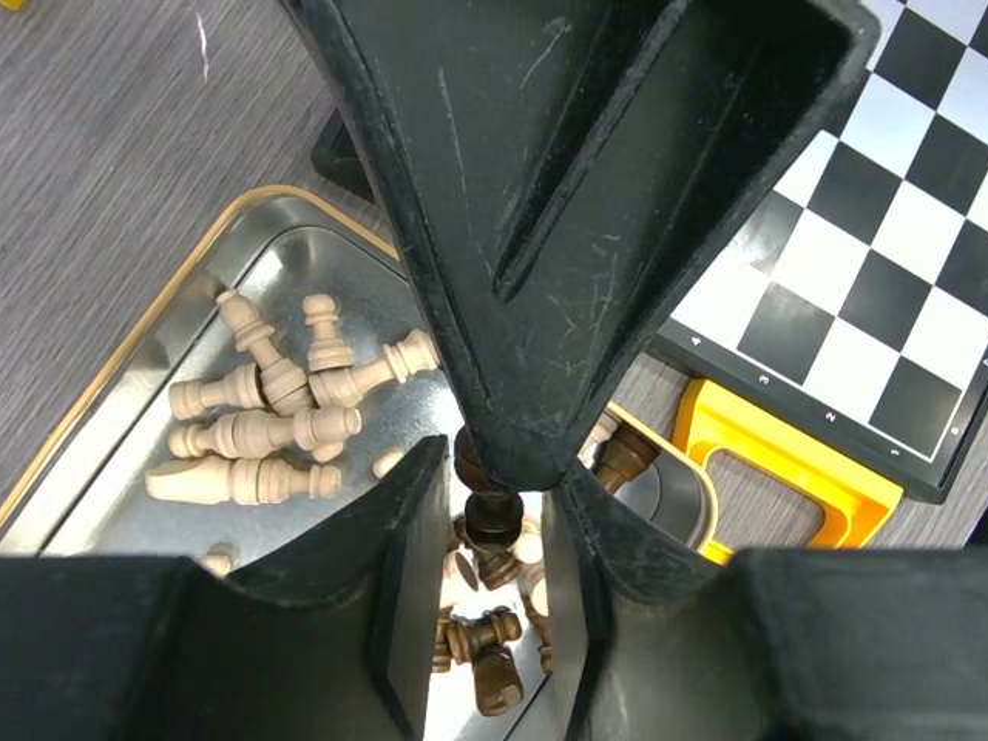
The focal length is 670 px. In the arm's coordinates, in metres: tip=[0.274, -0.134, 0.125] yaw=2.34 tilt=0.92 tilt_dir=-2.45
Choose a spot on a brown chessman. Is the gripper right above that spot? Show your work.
Brown chessman: pixel (627, 456)
Where the gripper would land: (488, 454)
Gap right in the image: about 0.058 m
Gap up in the image: about -0.009 m
Image right, in the arm's axes = (cos(yaw), sin(yaw)) = (cos(2.34), sin(2.34)) = (-0.696, 0.718)
Image up, in the arm's axes = (-sin(yaw), cos(yaw)) = (-0.718, -0.696)
Move = gap right * image right + gap up * image up = 0.058 * (-0.696, 0.718) + (-0.009) * (-0.718, -0.696) = (-0.034, 0.048) m
New position = tip + move = (0.274, -0.134) + (-0.034, 0.048) = (0.240, -0.086) m
Distance to move = sqrt((-0.034)^2 + 0.048^2) = 0.059 m
Lined up (within 0.02 m)? 0.059 >= 0.02, so no
